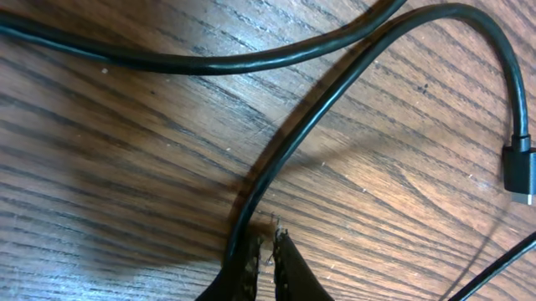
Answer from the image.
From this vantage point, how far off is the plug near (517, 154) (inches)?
5.0

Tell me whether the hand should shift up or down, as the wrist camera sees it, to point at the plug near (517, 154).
up

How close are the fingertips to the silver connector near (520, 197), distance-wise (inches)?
5.5

